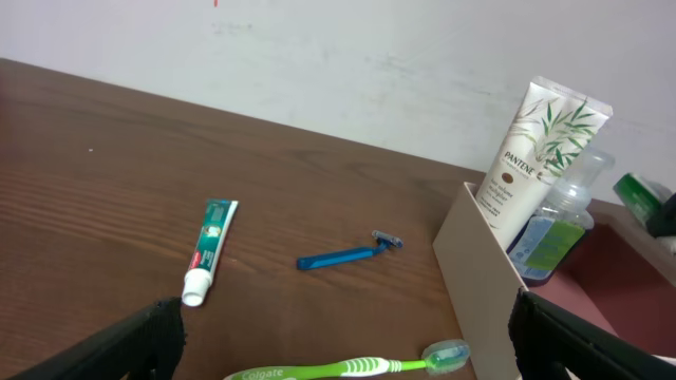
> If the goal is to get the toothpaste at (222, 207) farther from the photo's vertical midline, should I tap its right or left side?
Right
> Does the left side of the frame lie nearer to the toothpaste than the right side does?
Yes
